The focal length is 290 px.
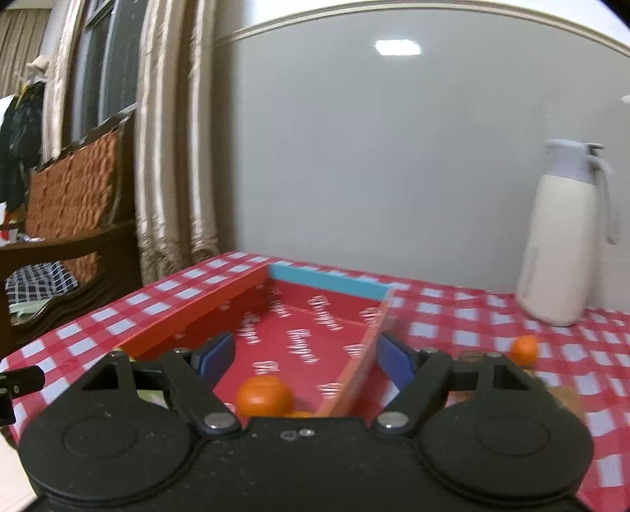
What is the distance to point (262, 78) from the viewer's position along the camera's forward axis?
1.830 feet

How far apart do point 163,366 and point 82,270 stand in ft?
3.02

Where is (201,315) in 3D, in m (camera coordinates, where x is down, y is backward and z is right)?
(0.050, -0.285, -0.108)

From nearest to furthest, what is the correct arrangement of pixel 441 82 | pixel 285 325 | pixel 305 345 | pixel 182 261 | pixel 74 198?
pixel 305 345, pixel 285 325, pixel 441 82, pixel 182 261, pixel 74 198

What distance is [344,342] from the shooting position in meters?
0.32

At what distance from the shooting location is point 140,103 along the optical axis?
1.772 feet

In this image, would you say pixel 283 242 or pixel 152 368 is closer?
pixel 152 368

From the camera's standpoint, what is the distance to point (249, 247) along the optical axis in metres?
0.70

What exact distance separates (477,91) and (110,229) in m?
0.87

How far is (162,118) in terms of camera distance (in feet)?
1.73

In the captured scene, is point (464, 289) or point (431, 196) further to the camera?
point (431, 196)

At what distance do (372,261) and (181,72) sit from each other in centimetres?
60.8

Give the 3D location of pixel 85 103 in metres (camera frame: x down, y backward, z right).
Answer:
(-1.049, -1.258, -1.422)

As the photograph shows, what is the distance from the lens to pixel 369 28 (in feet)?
1.39

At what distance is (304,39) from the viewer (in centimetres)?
48.5

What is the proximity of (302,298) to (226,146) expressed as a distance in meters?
0.47

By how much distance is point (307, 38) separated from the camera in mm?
483

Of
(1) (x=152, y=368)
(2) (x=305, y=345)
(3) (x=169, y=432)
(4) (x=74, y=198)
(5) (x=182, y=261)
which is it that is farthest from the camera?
(4) (x=74, y=198)

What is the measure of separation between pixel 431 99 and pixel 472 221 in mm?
231

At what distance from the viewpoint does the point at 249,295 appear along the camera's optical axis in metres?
0.36

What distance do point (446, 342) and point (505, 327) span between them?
10.5cm

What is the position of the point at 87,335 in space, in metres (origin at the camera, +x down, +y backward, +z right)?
(0.089, -0.294, -0.284)

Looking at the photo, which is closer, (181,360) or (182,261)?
(181,360)
